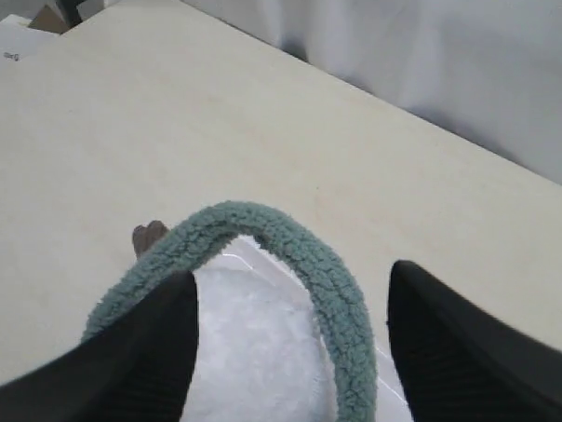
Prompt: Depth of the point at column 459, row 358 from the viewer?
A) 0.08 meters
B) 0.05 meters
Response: A) 0.08 meters

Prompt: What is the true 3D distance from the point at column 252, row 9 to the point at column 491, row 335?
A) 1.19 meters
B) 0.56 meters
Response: B) 0.56 meters

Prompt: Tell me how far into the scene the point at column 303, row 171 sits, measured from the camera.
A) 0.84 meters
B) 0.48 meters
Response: B) 0.48 meters

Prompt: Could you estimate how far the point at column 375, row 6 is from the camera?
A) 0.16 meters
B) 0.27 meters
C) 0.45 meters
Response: C) 0.45 meters

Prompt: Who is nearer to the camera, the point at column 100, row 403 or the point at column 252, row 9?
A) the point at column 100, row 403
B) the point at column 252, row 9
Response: A) the point at column 100, row 403

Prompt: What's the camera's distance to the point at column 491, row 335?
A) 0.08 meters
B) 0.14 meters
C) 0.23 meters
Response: A) 0.08 meters

